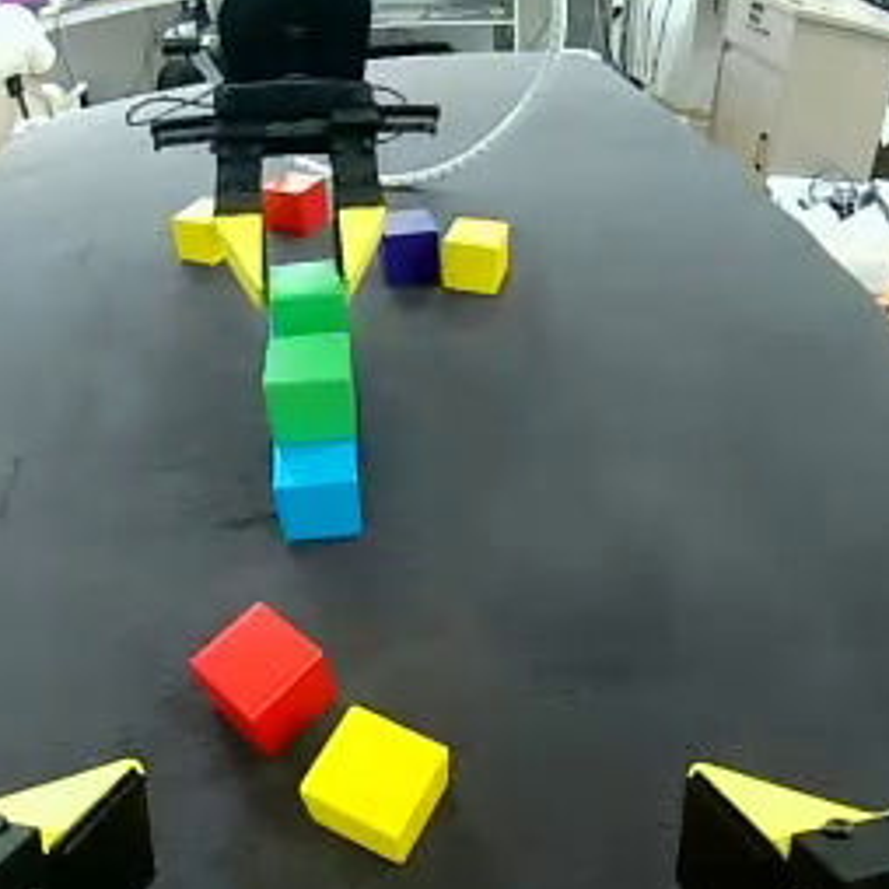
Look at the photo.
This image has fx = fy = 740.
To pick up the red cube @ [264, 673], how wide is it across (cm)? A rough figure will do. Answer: 4 centimetres.
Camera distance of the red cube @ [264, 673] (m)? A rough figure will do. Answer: 0.21 metres.
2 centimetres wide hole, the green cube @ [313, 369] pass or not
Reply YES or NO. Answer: NO.
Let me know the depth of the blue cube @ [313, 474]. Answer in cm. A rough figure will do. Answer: 26 centimetres.
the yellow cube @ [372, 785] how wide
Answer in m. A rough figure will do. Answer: 0.03 metres.
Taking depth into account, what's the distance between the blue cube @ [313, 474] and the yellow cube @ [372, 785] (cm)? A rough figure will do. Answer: 12 centimetres.
